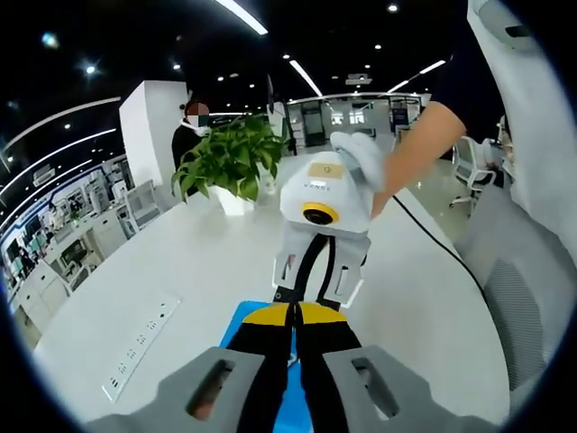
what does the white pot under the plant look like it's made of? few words Smooth white plastic or ceramic
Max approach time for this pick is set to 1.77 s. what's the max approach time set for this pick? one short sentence The max approach time is 1.77 s.
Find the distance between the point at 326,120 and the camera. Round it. About 5.2 m.
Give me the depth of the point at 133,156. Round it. About 2.3 m.
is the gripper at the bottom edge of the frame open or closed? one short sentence It looks closed, with the two fingertips together.
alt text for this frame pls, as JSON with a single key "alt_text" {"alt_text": "Fisheye view over a white table in an open office, with a leafy plant, a power strip and a gloved hand holding a white gripper device."}
